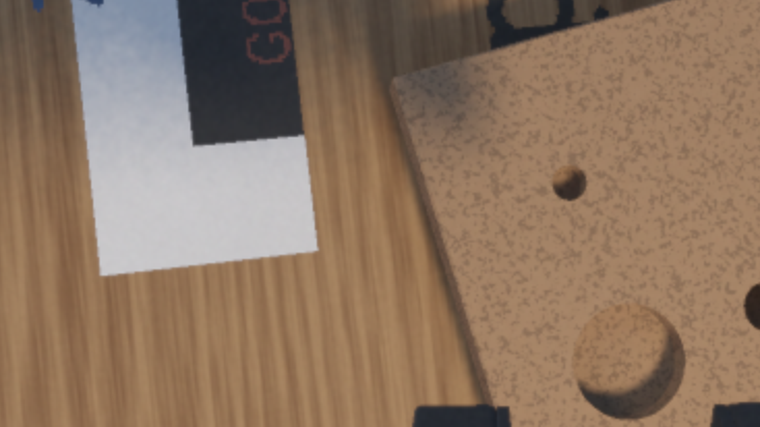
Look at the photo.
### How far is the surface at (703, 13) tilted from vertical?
90°

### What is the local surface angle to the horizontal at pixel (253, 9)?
0°

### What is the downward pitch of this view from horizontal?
85°

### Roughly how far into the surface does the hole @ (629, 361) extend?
6 millimetres

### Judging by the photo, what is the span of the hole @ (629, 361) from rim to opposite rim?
22 millimetres

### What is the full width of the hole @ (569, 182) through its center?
7 millimetres

